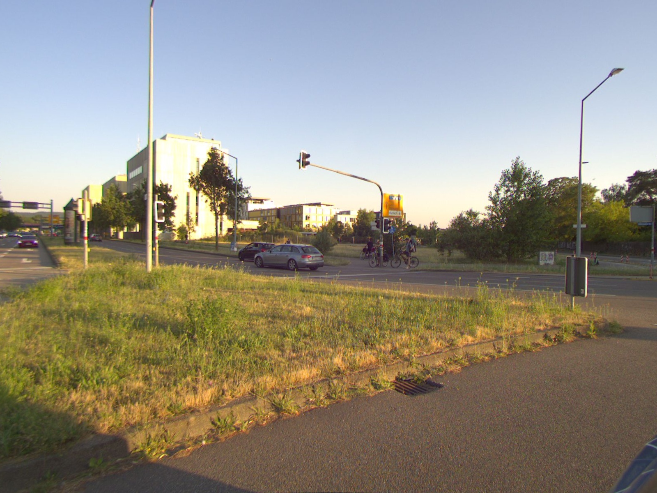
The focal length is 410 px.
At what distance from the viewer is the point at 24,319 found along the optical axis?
622 centimetres

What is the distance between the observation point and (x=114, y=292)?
371 inches

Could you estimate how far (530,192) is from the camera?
30.1 m

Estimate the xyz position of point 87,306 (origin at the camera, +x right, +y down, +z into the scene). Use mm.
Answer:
(-3925, 934, 6677)

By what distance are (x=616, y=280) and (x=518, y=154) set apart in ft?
50.6

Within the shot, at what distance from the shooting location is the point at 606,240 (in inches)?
2669

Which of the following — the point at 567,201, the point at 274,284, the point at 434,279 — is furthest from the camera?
the point at 567,201

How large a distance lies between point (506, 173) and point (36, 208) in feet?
256

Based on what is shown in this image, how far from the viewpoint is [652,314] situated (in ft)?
28.9

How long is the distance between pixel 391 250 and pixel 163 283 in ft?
84.4

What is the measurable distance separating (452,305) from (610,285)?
37.0 feet

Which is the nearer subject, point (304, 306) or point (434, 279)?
point (304, 306)

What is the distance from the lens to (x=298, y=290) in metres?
9.69

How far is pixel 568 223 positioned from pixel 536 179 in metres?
55.5

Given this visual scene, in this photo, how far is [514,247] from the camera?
101ft

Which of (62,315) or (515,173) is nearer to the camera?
(62,315)

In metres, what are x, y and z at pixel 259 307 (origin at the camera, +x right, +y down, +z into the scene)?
(-1.30, 1.10, 7.74)

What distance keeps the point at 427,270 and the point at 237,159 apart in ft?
84.4

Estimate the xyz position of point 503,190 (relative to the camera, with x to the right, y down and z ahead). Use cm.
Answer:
(1360, -416, 3146)

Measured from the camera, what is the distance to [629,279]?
18.3 metres

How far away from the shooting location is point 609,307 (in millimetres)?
9701

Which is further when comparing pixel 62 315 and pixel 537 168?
pixel 537 168

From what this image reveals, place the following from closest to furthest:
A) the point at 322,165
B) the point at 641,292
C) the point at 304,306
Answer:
1. the point at 304,306
2. the point at 641,292
3. the point at 322,165
